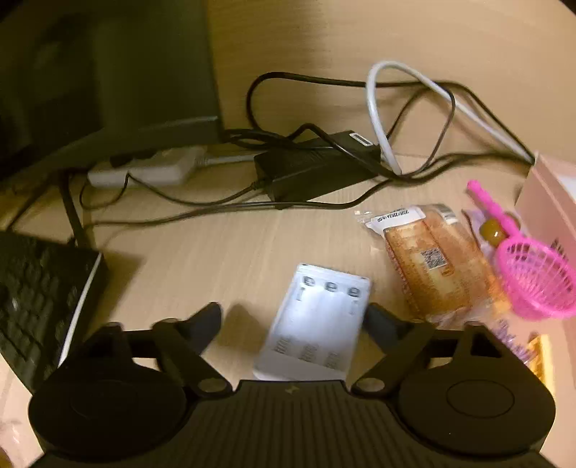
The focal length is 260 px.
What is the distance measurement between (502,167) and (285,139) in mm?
246

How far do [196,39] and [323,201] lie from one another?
154mm

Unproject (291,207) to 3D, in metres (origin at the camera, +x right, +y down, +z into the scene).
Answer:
(0.001, -0.027, 0.207)

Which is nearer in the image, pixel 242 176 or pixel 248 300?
pixel 248 300

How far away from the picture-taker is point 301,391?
5.4 cm

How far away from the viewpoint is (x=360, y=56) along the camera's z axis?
8.88 inches

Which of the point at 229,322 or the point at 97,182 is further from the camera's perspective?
the point at 97,182

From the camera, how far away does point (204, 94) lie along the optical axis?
155 mm

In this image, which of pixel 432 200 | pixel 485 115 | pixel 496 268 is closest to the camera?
pixel 496 268

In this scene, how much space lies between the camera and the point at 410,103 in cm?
24.8

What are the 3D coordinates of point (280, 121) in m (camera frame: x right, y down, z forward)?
(-0.010, -0.141, 0.294)

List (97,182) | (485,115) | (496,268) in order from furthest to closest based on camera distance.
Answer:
(97,182) → (485,115) → (496,268)

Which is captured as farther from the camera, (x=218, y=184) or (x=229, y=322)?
(x=218, y=184)

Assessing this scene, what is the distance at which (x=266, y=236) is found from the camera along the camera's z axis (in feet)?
0.62

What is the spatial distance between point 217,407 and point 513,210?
26.3 centimetres

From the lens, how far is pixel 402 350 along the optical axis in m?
0.07

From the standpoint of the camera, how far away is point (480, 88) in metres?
0.20

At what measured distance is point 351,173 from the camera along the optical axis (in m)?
0.22

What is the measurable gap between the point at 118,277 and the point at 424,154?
1.076 feet

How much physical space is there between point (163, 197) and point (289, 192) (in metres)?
0.13

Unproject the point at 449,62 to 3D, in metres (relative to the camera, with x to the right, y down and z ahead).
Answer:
(0.168, -0.189, 0.199)

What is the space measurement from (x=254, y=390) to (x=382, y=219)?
0.16 metres

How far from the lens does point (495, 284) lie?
0.435ft
